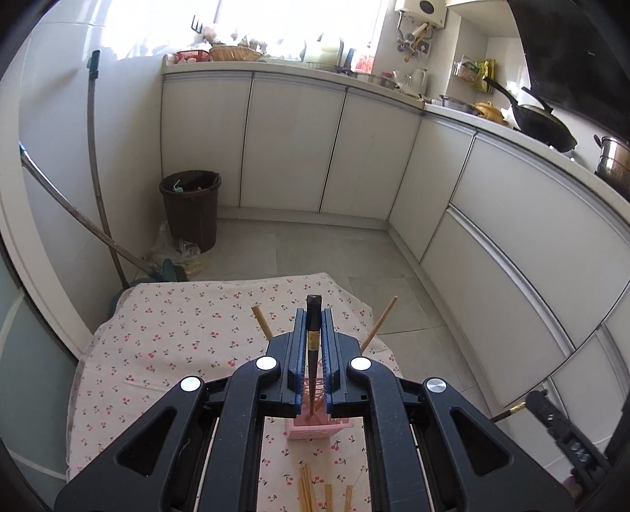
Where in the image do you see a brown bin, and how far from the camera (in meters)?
(191,209), 0.800 meters

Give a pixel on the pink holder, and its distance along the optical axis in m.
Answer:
(318,427), 0.229 m

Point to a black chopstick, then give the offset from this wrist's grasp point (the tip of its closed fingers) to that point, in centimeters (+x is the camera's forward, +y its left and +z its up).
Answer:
(312, 346), offset (-1.4, 0.1, -1.0)

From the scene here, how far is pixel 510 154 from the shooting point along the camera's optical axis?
0.527m

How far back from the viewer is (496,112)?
84.1cm

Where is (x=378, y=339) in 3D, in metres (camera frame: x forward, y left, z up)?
(0.473, -0.132, -0.171)

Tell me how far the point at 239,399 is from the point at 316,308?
2.63 inches

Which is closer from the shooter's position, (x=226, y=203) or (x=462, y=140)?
(x=462, y=140)

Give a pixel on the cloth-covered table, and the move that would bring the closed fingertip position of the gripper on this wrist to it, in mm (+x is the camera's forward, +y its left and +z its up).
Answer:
(176,334), offset (248, 253, -108)

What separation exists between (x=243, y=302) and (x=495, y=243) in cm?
75.9

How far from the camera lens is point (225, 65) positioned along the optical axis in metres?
0.694

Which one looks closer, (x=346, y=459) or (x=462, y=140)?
(x=346, y=459)

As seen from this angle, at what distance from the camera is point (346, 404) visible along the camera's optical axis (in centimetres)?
6.4

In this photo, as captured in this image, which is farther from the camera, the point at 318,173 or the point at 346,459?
the point at 318,173

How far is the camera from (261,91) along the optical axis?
809mm

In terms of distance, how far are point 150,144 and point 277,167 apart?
1.924ft

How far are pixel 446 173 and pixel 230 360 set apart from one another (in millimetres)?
984

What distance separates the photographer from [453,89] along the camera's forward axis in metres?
1.043

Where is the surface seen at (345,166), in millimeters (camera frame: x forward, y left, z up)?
(1092, -144, 430)

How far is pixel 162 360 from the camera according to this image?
333 mm

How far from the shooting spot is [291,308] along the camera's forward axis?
19.19 inches
